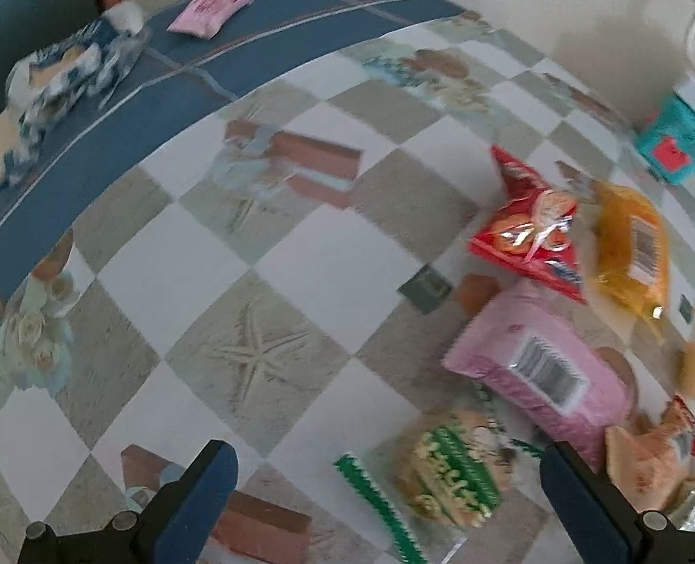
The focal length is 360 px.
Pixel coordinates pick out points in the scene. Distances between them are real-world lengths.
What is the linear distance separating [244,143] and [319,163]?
0.168 feet

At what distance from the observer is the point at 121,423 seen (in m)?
0.14

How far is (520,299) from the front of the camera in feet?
0.49

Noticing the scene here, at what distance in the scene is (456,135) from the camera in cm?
23.7

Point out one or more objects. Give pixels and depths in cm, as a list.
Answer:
- red packet (530, 230): 15.9 cm
- orange packet (633, 242): 17.1 cm
- small green-edged biscuit packet (447, 484): 12.0 cm
- pink packet (542, 366): 13.1 cm

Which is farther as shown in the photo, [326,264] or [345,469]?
[326,264]

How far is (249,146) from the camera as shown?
21.0 cm

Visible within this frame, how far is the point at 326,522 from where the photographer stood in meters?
0.13

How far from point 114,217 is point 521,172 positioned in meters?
0.23

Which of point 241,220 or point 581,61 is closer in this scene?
point 241,220

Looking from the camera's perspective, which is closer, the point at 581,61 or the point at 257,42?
the point at 257,42

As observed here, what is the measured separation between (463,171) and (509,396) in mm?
147

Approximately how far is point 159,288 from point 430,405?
0.469ft

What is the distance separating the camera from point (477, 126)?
0.808 ft

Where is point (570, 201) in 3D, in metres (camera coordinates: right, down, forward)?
(0.123, -0.051, 0.175)

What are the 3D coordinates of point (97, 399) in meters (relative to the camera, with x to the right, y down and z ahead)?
(-0.122, 0.050, 0.138)

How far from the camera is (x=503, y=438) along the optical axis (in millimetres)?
131

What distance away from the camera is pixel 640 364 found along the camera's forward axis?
0.18 m
